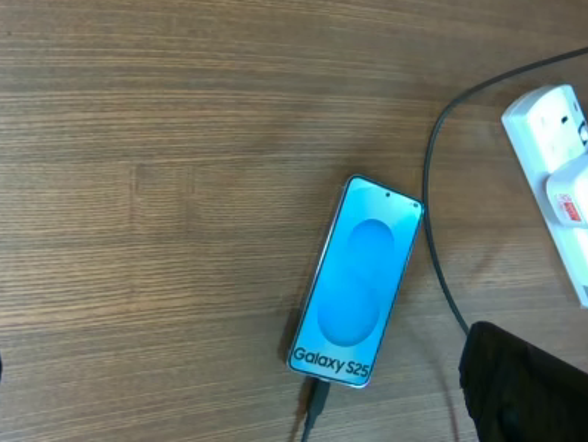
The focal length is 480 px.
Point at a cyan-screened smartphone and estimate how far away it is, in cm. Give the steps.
Position in the image: (374, 228)
Edges: (325, 379), (387, 188)
Size in pixels = √((387 − 325)² + (379 − 188)²) = 201 px
True size ≈ 14.5 cm
Depth = focal length × true size / size in pixels = 480 × 14.5 / 201 = 34.6 cm
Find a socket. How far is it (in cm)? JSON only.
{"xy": [545, 121], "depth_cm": 37.4}
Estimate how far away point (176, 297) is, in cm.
31.5
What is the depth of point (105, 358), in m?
0.302
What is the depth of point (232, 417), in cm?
33.0
